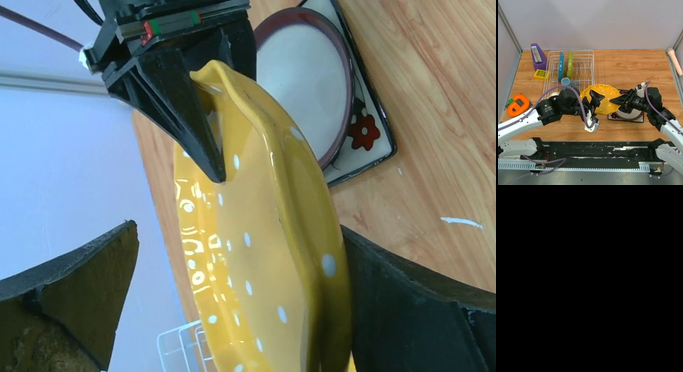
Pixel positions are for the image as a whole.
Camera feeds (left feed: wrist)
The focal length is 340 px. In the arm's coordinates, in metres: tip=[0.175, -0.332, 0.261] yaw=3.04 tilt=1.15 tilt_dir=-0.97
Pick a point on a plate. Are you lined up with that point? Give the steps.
Plate: pixel (266, 233)
Going straight down, the gripper lands at: (267, 223)
Gap right in the image ≈ -0.001 m
Gap up in the image ≈ -0.006 m
Image right, in the arm's axes = (cos(yaw), sin(yaw)) = (cos(3.04), sin(3.04)) = (-0.995, 0.101)
Image up, in the arm's axes = (-sin(yaw), cos(yaw)) = (-0.101, -0.995)
Move = gap right × image right + gap up × image up = -0.001 × (-0.995, 0.101) + (-0.006) × (-0.101, -0.995) = (0.002, 0.006) m
New position = tip + move = (0.175, -0.332) + (0.002, 0.006) = (0.177, -0.326) m
Length of the move = √(0.002² + 0.006²) = 0.006 m
Lined up (within 0.02 m)? 0.006 < 0.02, so yes
